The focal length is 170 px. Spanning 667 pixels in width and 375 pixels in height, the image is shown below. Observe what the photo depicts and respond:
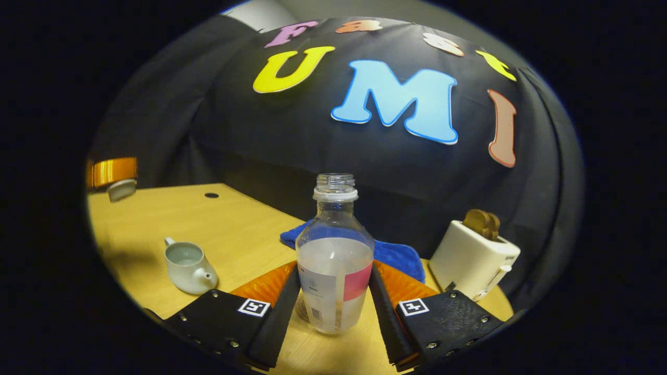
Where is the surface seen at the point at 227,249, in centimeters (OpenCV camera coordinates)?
(-22.7, 13.9, 28.1)

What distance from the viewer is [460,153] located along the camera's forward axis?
1.086 ft

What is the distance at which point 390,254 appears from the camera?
37.6cm

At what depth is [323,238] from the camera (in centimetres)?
10.7

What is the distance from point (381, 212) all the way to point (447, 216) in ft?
0.608

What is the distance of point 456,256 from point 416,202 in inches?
7.41

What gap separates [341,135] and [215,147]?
581 mm

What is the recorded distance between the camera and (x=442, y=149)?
0.347 m

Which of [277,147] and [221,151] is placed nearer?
[277,147]

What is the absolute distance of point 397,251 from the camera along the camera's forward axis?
0.390 meters

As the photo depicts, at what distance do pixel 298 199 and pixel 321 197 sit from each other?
408 millimetres

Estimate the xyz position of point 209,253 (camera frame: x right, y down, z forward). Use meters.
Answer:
(-0.253, 0.141, 0.245)

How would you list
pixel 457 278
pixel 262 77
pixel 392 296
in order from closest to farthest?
1. pixel 392 296
2. pixel 457 278
3. pixel 262 77

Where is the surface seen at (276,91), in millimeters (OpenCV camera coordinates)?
(-201, -394, 454)

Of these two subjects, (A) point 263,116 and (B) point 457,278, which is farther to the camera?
(A) point 263,116

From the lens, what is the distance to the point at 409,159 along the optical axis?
37.8 centimetres

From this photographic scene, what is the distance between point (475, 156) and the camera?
0.317 metres

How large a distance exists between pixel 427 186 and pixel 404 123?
0.627 ft

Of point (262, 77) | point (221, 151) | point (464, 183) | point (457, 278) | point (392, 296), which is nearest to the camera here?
point (392, 296)

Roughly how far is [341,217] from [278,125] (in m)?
0.482

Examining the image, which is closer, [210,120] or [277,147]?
[277,147]

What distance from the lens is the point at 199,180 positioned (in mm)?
643

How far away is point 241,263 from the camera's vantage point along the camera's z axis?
25.3cm
